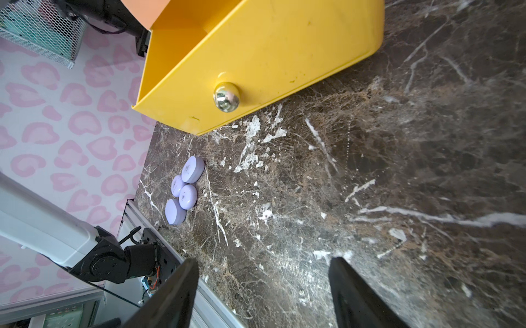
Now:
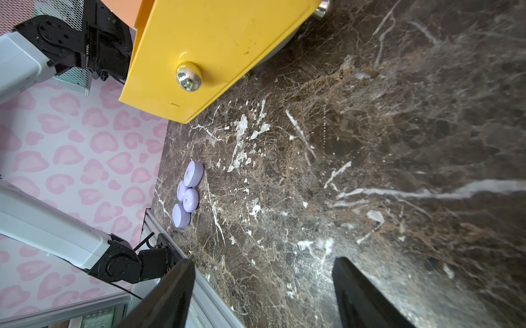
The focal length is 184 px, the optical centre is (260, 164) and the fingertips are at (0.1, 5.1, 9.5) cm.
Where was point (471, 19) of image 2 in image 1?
[501, 66]
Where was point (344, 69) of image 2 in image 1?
[372, 89]
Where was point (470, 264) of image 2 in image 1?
[487, 285]
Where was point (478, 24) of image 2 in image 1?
[507, 72]
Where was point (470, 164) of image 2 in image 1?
[492, 197]
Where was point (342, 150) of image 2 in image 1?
[366, 167]
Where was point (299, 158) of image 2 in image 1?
[318, 169]
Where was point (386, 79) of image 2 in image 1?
[415, 106]
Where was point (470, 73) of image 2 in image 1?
[497, 115]
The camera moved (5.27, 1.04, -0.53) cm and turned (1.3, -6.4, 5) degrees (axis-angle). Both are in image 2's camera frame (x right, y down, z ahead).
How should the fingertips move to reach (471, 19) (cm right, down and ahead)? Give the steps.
Match in image 1: (501, 66)
Lens distortion: small
With the camera's turn undone = (501, 66) rotated by (-1.3, 6.4, -5) degrees = (550, 30)
Parallax in x = 550 - 471 = 79 px
Pixels from centre = 550 - 260 = 290 px
Depth = (focal length · move right - pixels from centre · move ahead) / parallax = (184 · 5.27 - 290 · (-0.53)) / 79 = (969.68 - (-153.7)) / 79 = 1123.38 / 79 = 14.2 cm
Right of the camera ≈ 16.3 cm
Down from the camera ≈ -10.5 cm
Offset = (right, down, depth) - fingertips = (16.3, -10.5, 14.2) - (0.1, 5.1, 9.5) = (16.2, -15.6, 4.7) cm
Would the fingertips close on that exact spot? no
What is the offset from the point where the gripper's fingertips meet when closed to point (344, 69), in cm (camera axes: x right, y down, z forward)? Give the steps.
Match in image 1: (372, 89)
Lens distortion: small
With the camera's turn undone = (372, 89) rotated by (-1.3, 6.4, -5) degrees = (393, 77)
Parallax in x = 393 - 344 = 49 px
Pixels from centre = 393 - 260 = 133 px
Depth = (focal length · move right - pixels from centre · move ahead) / parallax = (184 · 5.27 - 133 · (-0.53)) / 49 = (969.68 - (-70.49)) / 49 = 1040.17 / 49 = 21.2 cm
Right of the camera ≈ 9.7 cm
Down from the camera ≈ -10.2 cm
Offset = (right, down, depth) - fingertips = (9.7, -10.2, 21.2) - (0.1, 5.1, 9.5) = (9.6, -15.3, 11.7) cm
Would the fingertips close on that exact spot? no
